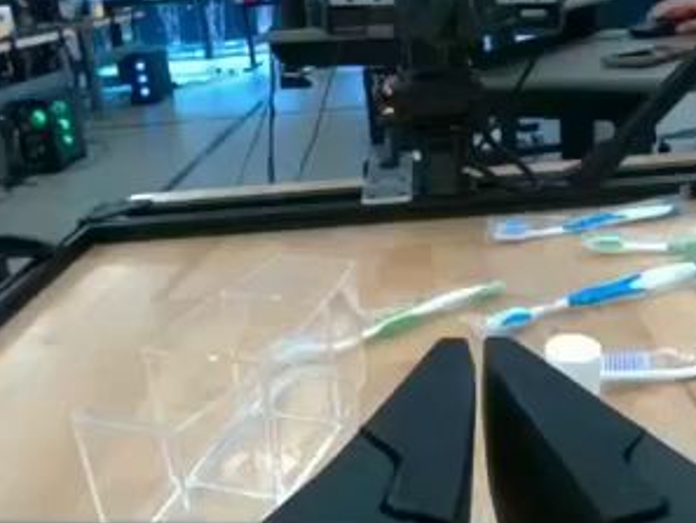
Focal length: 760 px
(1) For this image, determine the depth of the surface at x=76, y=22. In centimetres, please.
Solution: 500.9 cm
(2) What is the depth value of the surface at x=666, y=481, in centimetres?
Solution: 6.4 cm
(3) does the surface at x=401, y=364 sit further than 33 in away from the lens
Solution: Nope
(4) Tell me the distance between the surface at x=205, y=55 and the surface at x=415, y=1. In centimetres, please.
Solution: 511.4 cm
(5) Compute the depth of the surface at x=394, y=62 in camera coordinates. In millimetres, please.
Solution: 700 mm
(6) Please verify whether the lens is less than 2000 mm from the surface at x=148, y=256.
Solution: Yep
